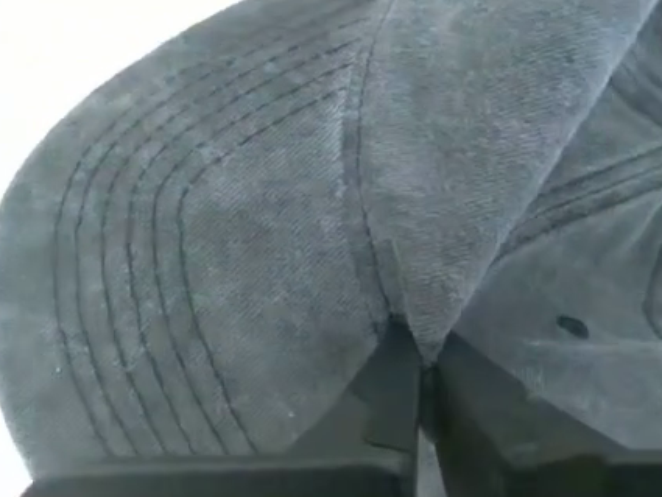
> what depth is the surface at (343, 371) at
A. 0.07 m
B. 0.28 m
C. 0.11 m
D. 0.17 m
C
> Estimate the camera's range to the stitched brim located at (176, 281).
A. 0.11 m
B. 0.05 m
A
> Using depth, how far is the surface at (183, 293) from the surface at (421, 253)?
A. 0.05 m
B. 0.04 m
A
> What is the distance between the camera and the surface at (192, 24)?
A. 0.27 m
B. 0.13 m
B
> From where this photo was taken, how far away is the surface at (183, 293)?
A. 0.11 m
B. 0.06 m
A
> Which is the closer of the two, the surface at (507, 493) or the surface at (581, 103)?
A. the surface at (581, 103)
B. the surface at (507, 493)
B
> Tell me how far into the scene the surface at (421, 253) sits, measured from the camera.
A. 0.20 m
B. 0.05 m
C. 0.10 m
C
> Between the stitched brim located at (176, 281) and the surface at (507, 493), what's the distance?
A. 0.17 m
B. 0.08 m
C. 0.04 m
B
